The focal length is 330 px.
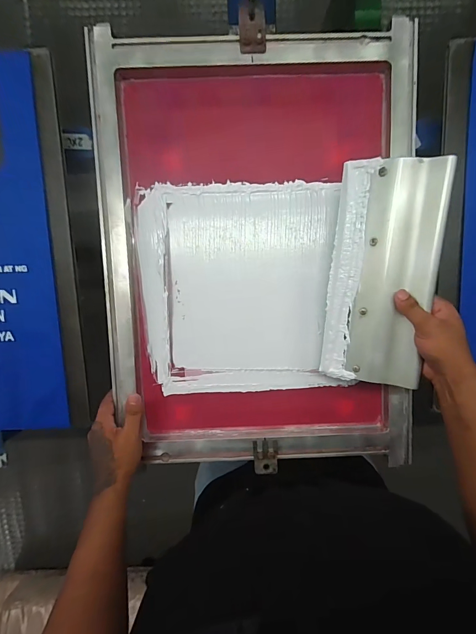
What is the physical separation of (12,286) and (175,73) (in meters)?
0.424

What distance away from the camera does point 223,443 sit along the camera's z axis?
0.531m

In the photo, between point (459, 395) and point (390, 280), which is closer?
point (459, 395)

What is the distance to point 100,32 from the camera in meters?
0.516

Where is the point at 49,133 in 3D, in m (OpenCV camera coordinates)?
(-0.286, -0.279, 0.555)

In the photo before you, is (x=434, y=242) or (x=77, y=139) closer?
(x=434, y=242)

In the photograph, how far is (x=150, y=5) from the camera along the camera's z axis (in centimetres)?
133.2

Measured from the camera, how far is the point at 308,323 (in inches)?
21.22

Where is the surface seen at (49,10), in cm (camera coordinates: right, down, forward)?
(-64.5, -105.8, 128.8)

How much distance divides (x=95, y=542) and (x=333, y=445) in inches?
14.41

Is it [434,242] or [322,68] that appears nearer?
[434,242]

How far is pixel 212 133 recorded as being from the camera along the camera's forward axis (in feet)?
1.748

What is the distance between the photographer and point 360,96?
516 millimetres

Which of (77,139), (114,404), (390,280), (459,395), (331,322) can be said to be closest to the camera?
(459,395)

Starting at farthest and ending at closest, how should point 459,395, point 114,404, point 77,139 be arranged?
point 77,139
point 114,404
point 459,395

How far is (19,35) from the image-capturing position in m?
1.267

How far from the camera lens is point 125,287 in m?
0.531

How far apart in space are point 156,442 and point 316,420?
0.901ft

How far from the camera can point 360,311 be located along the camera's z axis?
0.463 m

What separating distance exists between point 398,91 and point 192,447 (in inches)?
24.61

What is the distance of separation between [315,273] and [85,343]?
41.2 centimetres

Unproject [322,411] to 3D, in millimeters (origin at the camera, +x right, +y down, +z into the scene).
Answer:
(148, 167, 550)

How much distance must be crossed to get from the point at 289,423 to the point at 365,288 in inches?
10.44
